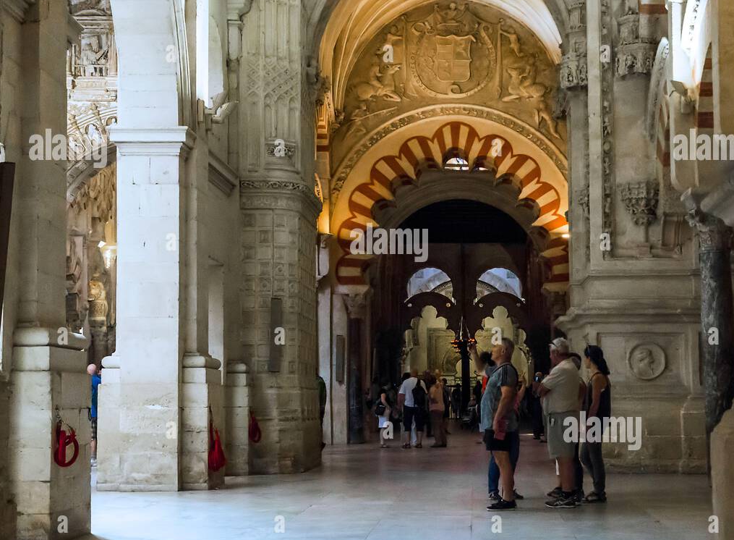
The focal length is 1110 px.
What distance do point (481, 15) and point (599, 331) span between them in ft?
31.9

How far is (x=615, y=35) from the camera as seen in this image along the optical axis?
14.4m

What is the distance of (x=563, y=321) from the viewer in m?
15.2

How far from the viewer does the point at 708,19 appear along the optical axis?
894cm

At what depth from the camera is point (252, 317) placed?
13.9 metres

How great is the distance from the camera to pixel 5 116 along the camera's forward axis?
7280 millimetres

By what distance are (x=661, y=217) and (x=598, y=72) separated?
6.86 feet

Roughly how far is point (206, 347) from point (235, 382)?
5.45 ft

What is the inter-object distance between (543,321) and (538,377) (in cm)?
991

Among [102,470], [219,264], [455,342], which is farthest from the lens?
[455,342]

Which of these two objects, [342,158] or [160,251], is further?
[342,158]

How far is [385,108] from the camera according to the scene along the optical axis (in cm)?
2164

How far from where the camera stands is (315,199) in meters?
15.2

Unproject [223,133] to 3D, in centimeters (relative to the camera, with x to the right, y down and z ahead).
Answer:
(-174, -166, 1359)

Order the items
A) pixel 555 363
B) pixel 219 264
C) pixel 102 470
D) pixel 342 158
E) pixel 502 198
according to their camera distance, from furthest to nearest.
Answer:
pixel 502 198, pixel 342 158, pixel 219 264, pixel 102 470, pixel 555 363

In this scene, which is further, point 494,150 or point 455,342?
point 455,342

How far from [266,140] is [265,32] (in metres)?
1.44

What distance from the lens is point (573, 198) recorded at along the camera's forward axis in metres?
16.0

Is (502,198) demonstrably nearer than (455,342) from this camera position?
Yes

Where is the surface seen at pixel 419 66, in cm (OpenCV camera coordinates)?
(102, -395, 2160)

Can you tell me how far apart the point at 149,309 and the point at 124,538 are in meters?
4.01

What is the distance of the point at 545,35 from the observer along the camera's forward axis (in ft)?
67.5

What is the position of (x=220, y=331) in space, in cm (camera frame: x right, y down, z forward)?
(-174, 72, 1324)
